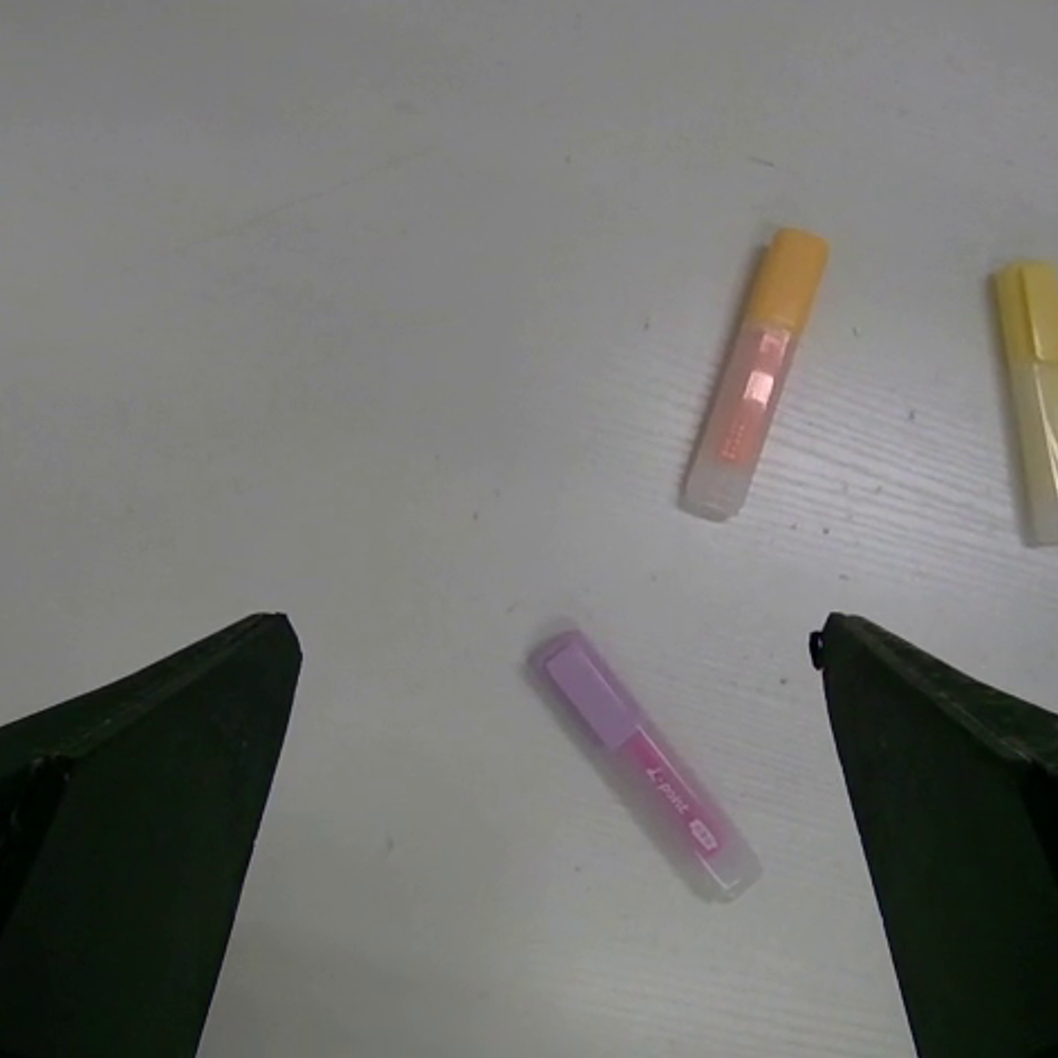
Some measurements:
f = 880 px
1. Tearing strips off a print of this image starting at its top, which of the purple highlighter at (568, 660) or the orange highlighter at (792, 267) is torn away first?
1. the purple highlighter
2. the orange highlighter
2
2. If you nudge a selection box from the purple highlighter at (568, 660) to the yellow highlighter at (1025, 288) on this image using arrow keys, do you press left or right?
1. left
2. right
2
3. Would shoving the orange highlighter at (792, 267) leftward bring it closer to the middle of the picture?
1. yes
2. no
1
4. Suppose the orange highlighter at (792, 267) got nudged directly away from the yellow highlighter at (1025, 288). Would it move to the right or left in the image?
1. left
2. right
1
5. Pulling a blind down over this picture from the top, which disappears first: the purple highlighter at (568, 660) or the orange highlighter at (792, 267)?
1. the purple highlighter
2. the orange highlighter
2
